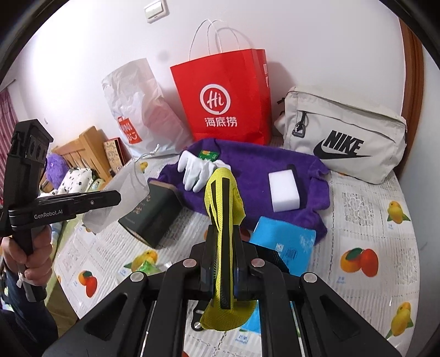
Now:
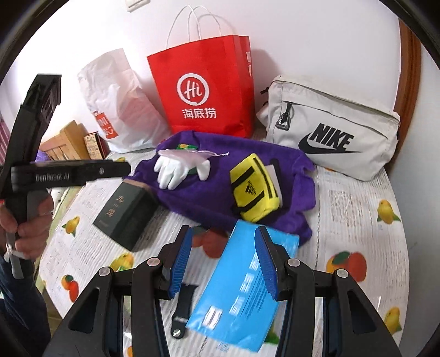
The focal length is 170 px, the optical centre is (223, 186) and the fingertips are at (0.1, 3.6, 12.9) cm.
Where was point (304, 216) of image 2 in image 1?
[320, 216]
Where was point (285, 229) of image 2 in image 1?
[303, 225]
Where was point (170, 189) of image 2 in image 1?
[195, 191]
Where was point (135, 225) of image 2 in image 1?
[159, 224]
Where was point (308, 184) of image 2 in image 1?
[322, 186]
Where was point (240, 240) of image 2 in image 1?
[262, 236]
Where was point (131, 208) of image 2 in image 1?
[158, 207]
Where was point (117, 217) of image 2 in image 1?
[143, 216]
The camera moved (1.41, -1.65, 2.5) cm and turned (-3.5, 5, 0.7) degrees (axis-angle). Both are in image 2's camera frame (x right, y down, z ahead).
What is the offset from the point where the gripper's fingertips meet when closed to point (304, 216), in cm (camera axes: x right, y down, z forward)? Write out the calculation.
Match in image 1: (320, 216)
Lens distortion: significant, but it mostly cancels in the depth
Without the rotation = (320, 216) rotated by (3.5, -5, -0.7) degrees = (301, 203)
Shift in y = 203 - 216 = -13 px
Pixels from centre = 203 - 186 = 17 px
Depth = (focal length · move down - pixels from centre · move ahead) / shift = (170 · (-1.65) - 17 · 2.5) / (-13) = (-280.5 - 42.5) / (-13) = -323 / (-13) = 24.8 cm
Right of the camera ≈ 13.1 cm
Down from the camera ≈ 4.8 cm
From the fingertips = (right, down, depth) - fingertips = (13.1, 4.8, 24.8) - (0.1, 3.6, 12.9) = (13.0, 1.2, 11.9) cm
Between the fingers? no
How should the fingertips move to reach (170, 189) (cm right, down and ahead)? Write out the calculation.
Match in image 1: (195, 191)
Lens distortion: small
Without the rotation = (195, 191) rotated by (3.5, -5, -0.7) degrees = (179, 181)
Shift in x = 179 - 170 = 9 px, too small to triangulate
Depth ≈ 33.8 cm
Right of the camera ≈ -10.9 cm
Down from the camera ≈ 0.5 cm
From the fingertips = (right, down, depth) - fingertips = (-10.9, 0.5, 33.8) - (0.1, 3.6, 12.9) = (-11.0, -3.1, 20.9) cm
Between the fingers? no
